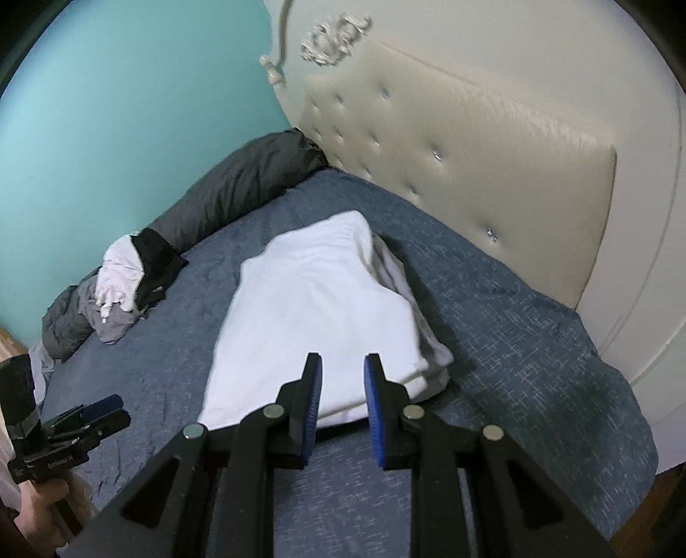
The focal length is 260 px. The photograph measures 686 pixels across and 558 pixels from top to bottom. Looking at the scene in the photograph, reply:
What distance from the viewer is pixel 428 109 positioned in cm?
26.0

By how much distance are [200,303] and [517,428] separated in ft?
2.141

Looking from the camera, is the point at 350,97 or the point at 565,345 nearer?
the point at 565,345

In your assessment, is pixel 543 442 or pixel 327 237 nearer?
pixel 543 442

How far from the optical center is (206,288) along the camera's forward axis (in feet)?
2.044

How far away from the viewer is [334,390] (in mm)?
193

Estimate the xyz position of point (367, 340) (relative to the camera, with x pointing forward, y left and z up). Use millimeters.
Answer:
(207, -19, -37)

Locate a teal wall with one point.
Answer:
[129,107]

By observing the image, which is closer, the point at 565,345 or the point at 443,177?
the point at 565,345

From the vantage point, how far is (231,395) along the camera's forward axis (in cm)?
22.3

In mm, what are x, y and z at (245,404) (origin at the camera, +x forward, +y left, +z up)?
(210, 88, -99)

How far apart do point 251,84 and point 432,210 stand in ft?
3.313

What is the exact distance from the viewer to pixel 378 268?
28.5 centimetres

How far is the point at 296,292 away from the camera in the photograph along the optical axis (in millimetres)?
292

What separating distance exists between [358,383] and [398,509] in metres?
0.130

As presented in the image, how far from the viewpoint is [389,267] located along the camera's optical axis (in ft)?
0.975

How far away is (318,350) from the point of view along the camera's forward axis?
22.1cm

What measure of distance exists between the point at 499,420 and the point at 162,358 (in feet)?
2.082
